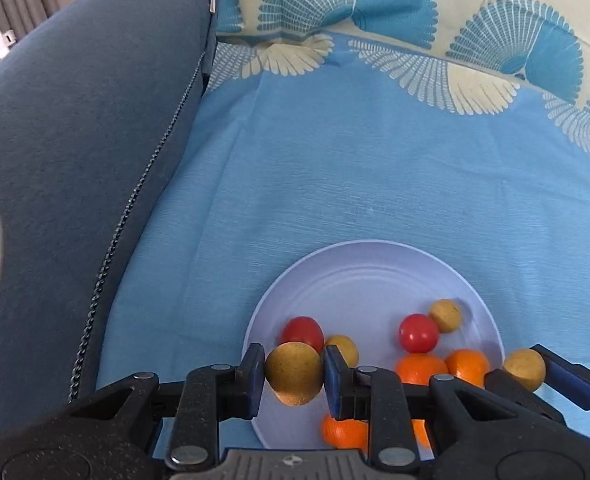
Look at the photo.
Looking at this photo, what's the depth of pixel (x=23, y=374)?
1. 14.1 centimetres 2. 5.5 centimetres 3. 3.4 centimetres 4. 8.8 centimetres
1. 14.1 centimetres
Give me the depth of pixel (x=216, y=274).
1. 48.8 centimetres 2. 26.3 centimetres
2. 26.3 centimetres
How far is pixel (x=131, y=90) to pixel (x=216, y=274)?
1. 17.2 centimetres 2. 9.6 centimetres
1. 17.2 centimetres
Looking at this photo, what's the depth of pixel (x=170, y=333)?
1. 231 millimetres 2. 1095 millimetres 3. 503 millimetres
1. 231 millimetres
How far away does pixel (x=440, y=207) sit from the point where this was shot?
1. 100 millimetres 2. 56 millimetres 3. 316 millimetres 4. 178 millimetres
3. 316 millimetres
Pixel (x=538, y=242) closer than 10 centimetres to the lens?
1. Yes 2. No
2. No
